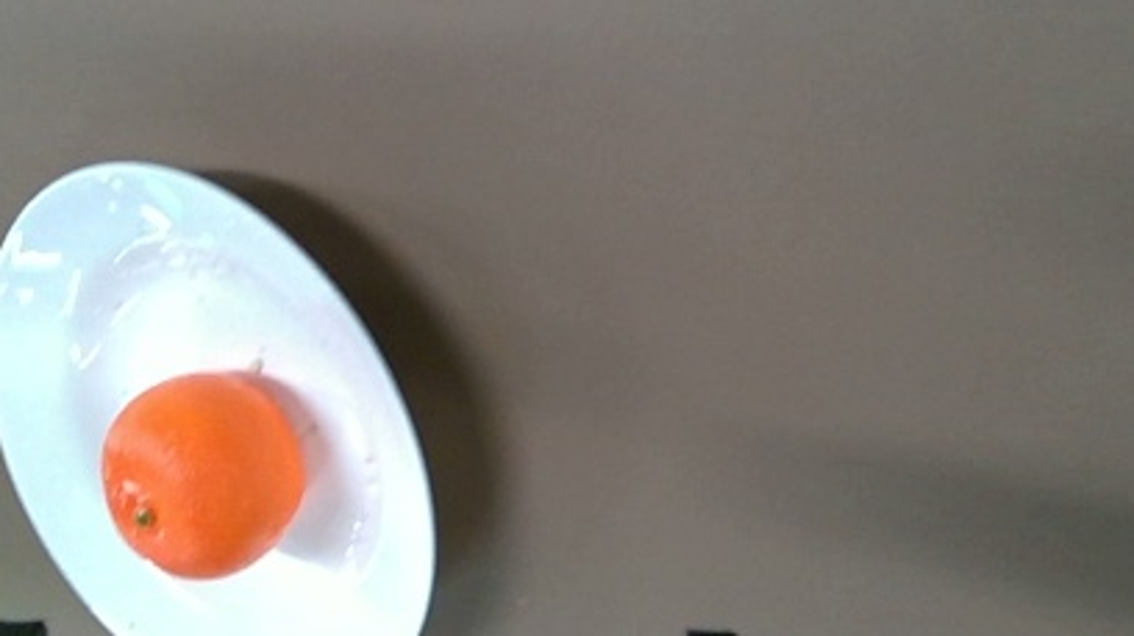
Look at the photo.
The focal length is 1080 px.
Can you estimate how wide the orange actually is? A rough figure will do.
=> 7 cm
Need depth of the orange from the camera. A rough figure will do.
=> 37 cm
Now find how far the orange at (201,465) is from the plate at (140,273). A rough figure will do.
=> 9 cm
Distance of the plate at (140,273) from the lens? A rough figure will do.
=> 42 cm
